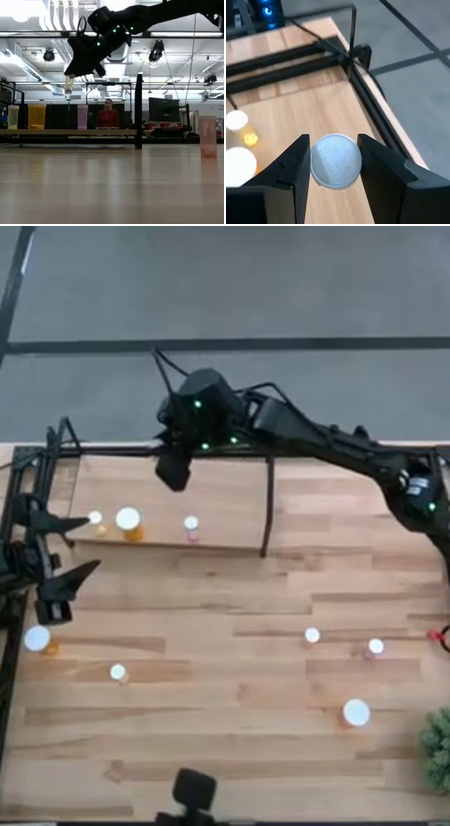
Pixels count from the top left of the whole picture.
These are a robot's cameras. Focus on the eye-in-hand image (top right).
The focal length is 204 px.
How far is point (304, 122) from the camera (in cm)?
31.1
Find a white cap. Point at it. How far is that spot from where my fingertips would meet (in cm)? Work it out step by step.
Where the fingertips would meet: pixel (339, 144), depth ~ 10.9 cm
White cap: pixel (334, 161), depth ~ 9.9 cm
Forward = object depth - fingertip depth = 9.9 - 10.9 = -1.0 cm
Right of the fingertips ~ -0.3 cm
Down from the fingertips ~ 0.7 cm
Total distance = sqrt(forward**2 + right**2 + down**2) = sqrt((-1.0)**2 + (-0.3)**2 + 0.7**2) = 1.3 cm
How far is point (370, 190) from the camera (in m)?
0.094
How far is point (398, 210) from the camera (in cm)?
6.9
